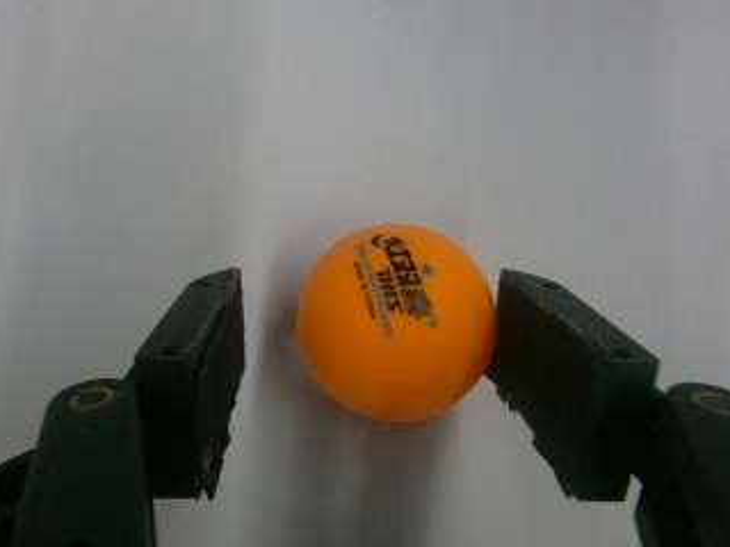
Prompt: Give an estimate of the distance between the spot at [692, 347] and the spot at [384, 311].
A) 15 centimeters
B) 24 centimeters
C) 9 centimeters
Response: C) 9 centimeters

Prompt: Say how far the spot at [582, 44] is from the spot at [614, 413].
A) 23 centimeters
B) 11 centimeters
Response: B) 11 centimeters

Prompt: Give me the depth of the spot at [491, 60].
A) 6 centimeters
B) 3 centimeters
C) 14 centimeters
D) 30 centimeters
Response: C) 14 centimeters

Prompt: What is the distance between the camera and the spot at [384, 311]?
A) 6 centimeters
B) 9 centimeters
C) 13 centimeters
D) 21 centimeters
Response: B) 9 centimeters

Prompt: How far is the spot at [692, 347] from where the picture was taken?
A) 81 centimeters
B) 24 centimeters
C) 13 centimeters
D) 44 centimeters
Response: C) 13 centimeters

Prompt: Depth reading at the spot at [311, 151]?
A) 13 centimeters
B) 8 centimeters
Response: A) 13 centimeters

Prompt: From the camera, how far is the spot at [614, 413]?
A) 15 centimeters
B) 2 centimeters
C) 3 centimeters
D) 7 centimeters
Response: D) 7 centimeters

